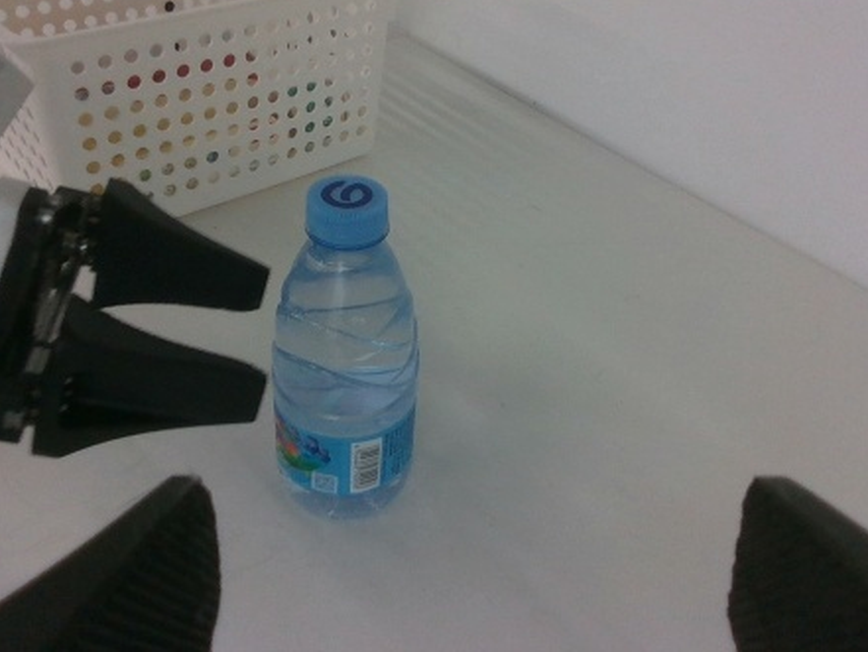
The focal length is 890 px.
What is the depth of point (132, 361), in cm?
29.1
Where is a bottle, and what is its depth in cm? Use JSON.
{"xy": [347, 355], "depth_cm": 35.1}
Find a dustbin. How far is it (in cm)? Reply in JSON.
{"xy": [180, 62], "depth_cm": 52.3}
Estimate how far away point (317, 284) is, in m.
0.342
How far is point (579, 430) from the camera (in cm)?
47.6
